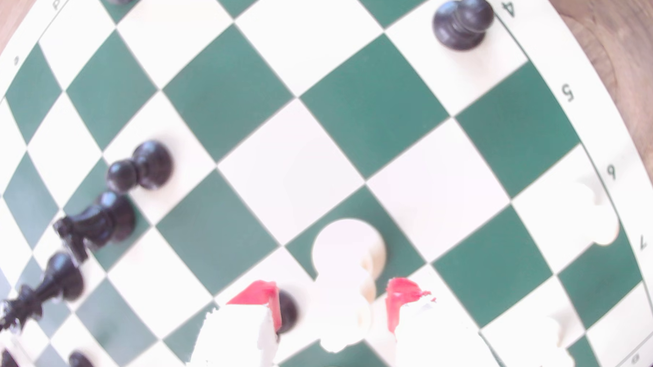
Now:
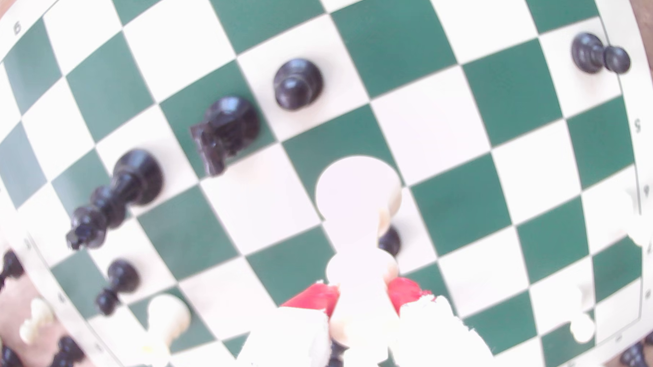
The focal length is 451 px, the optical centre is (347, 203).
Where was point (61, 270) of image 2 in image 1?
[40, 363]
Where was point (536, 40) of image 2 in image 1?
[383, 36]
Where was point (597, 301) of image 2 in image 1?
[587, 325]
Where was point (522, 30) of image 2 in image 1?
[361, 32]
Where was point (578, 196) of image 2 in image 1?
[509, 207]
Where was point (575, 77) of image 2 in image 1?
[451, 60]
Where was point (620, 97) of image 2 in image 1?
[527, 65]
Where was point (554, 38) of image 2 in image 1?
[406, 24]
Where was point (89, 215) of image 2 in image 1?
[11, 305]
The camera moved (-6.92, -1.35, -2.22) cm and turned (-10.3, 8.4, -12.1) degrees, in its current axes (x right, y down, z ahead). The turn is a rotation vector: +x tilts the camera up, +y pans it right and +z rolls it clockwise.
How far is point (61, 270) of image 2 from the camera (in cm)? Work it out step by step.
In image 1: (40, 363)
Lens distortion: too large to triangulate
Depth by eye ≈ 18.8 cm
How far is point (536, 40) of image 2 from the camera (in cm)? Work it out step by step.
In image 1: (383, 36)
Lens distortion: too large to triangulate
Depth by eye ≈ 15.3 cm
